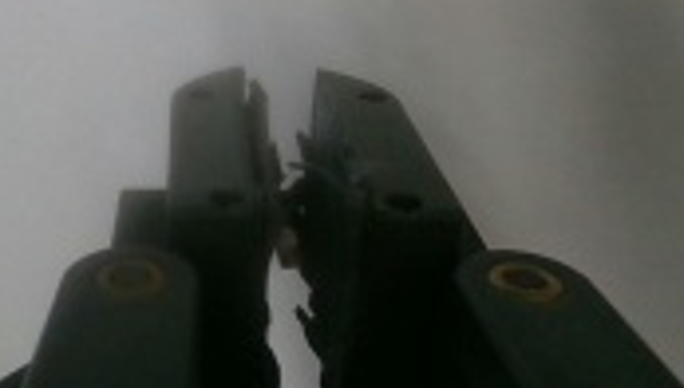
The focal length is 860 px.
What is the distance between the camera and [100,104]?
0.138 metres

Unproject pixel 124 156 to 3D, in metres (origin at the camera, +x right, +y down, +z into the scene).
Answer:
(-0.036, -0.006, 0.141)

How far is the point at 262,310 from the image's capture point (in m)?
0.083

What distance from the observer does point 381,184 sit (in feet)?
0.272

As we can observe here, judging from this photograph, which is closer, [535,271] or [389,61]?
[535,271]

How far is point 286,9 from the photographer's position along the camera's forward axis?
14.0 cm

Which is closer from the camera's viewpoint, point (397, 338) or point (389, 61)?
point (397, 338)

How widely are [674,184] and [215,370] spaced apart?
105mm

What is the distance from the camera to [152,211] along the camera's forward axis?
8.7 cm

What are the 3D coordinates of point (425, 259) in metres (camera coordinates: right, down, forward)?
(0.007, 0.006, 0.079)

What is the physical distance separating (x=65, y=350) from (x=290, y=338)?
85 millimetres

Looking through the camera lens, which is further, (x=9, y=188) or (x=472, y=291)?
(x=9, y=188)

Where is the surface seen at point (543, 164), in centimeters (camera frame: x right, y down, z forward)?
(3.3, -0.5, 15.4)

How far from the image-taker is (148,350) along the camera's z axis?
2.54 inches

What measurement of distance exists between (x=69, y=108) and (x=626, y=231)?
0.098 m

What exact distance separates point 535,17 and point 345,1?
32 mm

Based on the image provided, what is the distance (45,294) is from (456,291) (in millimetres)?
91

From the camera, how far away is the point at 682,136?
15.8 cm

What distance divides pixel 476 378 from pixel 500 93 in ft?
0.282

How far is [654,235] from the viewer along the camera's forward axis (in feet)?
0.528

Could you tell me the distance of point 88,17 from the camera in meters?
0.135
